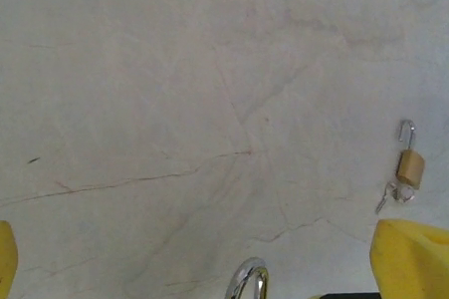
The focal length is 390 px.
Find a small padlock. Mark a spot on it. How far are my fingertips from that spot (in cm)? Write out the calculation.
Where the fingertips would meet: at (192, 242), depth ≈ 9.3 cm
Small padlock: at (410, 169), depth ≈ 30.8 cm
Forward = object depth - fingertip depth = 30.8 - 9.3 = 21.5 cm
Right of the fingertips ≈ 17.5 cm
Down from the fingertips ≈ 2.5 cm
Straight-line distance = sqrt(forward^2 + right^2 + down^2) = sqrt(21.5^2 + 17.5^2 + 2.5^2) = 27.8 cm
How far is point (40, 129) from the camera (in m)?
0.138
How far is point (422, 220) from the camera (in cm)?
34.3
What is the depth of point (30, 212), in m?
0.135
